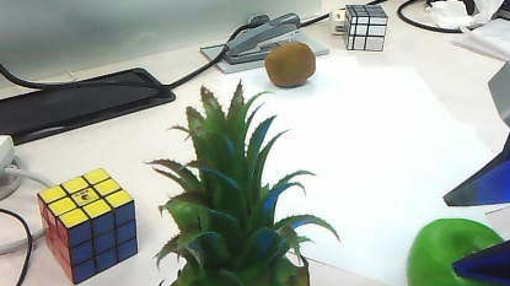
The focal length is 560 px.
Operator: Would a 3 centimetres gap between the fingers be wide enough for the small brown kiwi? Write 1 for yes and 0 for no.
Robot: 0
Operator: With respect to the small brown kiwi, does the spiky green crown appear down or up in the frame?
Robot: down
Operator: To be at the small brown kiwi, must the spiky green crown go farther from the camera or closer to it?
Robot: farther
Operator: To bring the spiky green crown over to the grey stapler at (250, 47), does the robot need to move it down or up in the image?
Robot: up
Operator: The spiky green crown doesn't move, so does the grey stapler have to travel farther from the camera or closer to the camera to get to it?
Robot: closer
